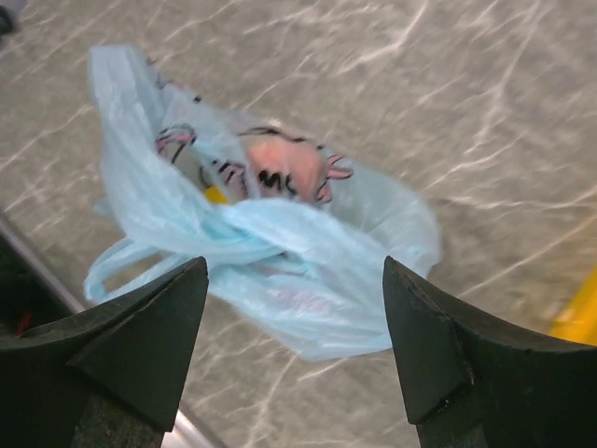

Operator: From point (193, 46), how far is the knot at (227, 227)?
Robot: 30.1 cm
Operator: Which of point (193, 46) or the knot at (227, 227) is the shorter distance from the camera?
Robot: The knot at (227, 227)
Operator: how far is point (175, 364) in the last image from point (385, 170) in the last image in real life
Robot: 30.0 cm
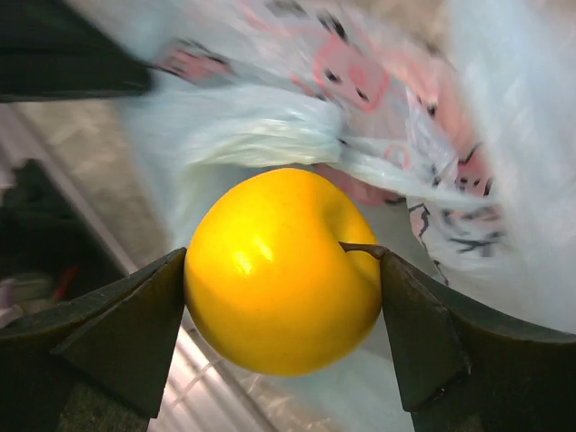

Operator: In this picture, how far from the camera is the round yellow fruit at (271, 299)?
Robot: 11.9 cm
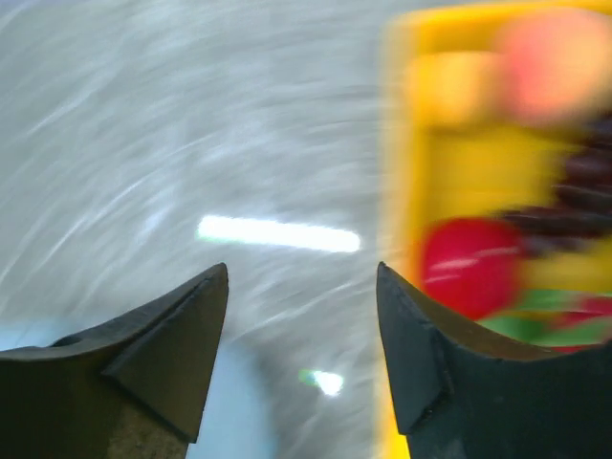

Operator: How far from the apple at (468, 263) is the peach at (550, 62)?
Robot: 14.6 cm
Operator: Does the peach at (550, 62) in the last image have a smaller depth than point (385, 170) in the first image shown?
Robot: Yes
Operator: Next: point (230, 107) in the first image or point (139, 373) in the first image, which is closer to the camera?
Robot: Point (139, 373) in the first image
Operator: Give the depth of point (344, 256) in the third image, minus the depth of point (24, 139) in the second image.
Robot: -5.6 cm
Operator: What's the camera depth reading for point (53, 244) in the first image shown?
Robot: 45.3 cm
